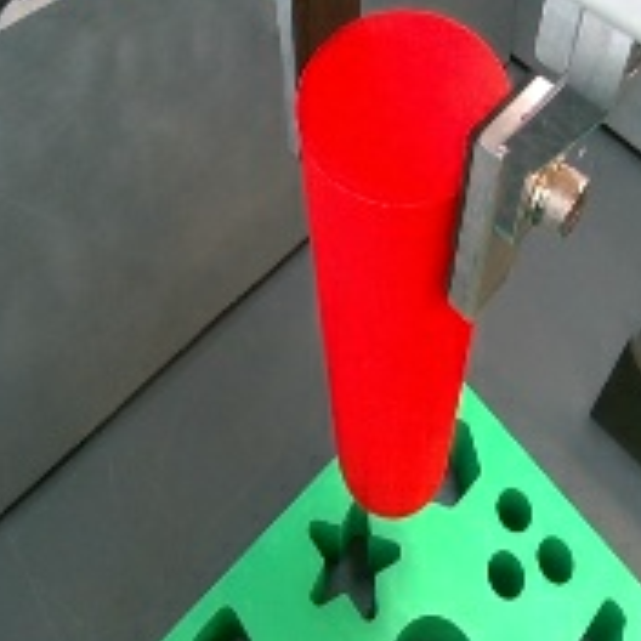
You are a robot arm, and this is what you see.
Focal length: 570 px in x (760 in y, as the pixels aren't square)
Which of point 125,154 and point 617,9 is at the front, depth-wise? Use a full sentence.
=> Between point 125,154 and point 617,9, the one that comes first in depth is point 617,9.
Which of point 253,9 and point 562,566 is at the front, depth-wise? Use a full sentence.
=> Between point 253,9 and point 562,566, the one that comes first in depth is point 562,566.
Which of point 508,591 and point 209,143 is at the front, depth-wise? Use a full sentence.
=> Between point 508,591 and point 209,143, the one that comes first in depth is point 508,591.
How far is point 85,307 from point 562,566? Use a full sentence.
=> Measured point to point, point 85,307 and point 562,566 are 35.1 cm apart.
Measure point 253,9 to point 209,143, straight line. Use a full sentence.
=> Point 209,143 lies at a distance from point 253,9 of about 9.3 cm.
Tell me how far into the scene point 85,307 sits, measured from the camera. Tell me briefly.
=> The camera sees point 85,307 at a depth of 42.2 cm.
